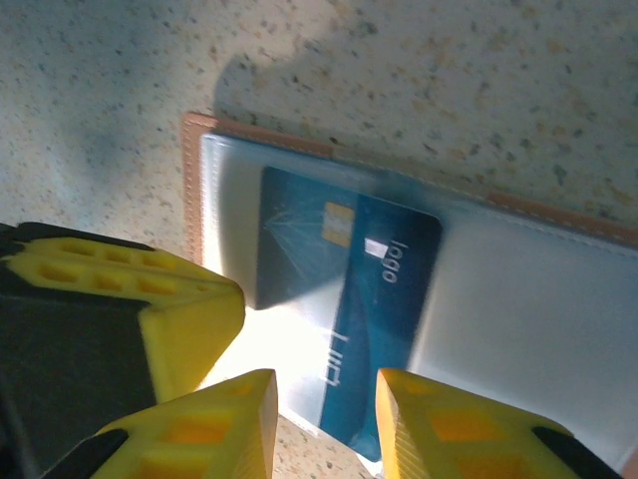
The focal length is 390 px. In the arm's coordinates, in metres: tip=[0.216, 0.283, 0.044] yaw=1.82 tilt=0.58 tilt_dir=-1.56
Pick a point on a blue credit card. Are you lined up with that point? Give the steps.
Blue credit card: at (324, 232)
Going straight down, the gripper lands at: (375, 335)
Offset right in the picture ~ -0.017 m
Offset up in the picture ~ 0.029 m
Picture right, in the arm's axes = (cos(yaw), sin(yaw)) = (cos(1.82), sin(1.82)) = (-0.247, 0.969)
Picture up, in the arm's axes = (-sin(yaw), cos(yaw)) = (-0.969, -0.247)
Move = offset right * picture right + offset up * picture up = -0.017 * (-0.247, 0.969) + 0.029 * (-0.969, -0.247) = (-0.024, -0.024) m
Goal = tip + move = (0.216, 0.283) + (-0.024, -0.024) = (0.192, 0.259) m
Distance to move = sqrt((-0.024)**2 + (-0.024)**2) = 0.034 m
Lined up (within 0.02 m)? 0.034 >= 0.02, so no
